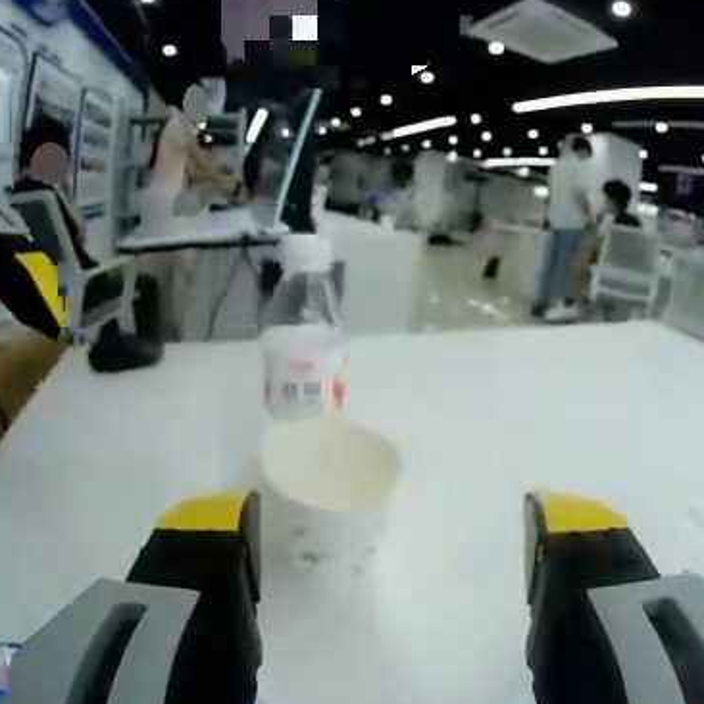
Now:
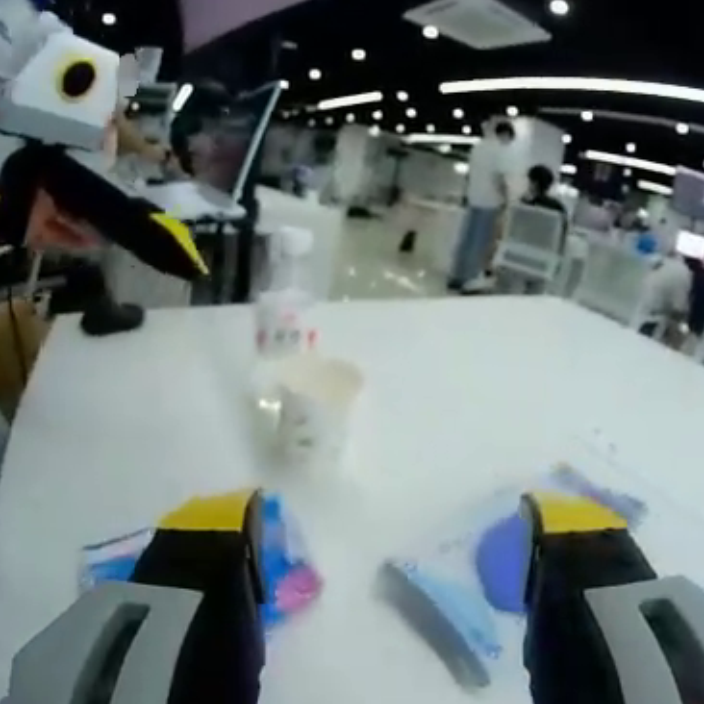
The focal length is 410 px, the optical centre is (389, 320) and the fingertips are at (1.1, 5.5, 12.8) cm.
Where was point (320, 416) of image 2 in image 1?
[329, 523]
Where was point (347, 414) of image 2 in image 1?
[383, 502]
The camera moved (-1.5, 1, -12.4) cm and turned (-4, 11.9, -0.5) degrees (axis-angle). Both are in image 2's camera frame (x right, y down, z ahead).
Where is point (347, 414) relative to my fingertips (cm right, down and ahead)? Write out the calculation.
In image 1: (383, 502)
Lens distortion: too large to triangulate
Depth ≈ 30.5 cm
Right of the camera ≈ -3.2 cm
Down from the camera ≈ 7.2 cm
From the fingertips = (right, down, depth) − fingertips = (-3.2, 7.2, 30.5) − (1.1, 5.5, 12.8) = (-4.3, 1.7, 17.7) cm
Between the fingers? no
